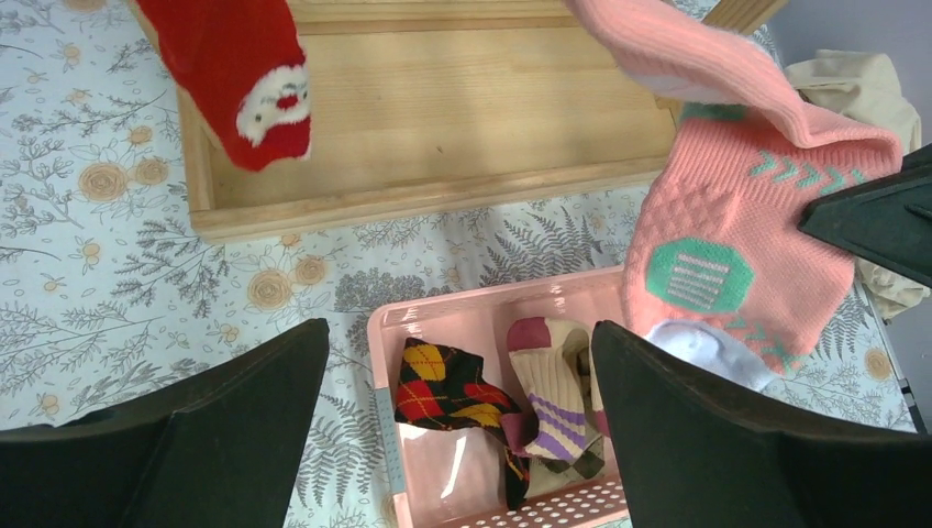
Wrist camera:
If the argyle sock @ (x=447, y=400) is to end up where the pink sock @ (x=727, y=268) is now, must it go right or left in the camera view?
1. right 2. left
-> 1. right
Should a person facing the camera turn right to look at the pink sock @ (x=727, y=268)?
1. no 2. yes
-> 1. no
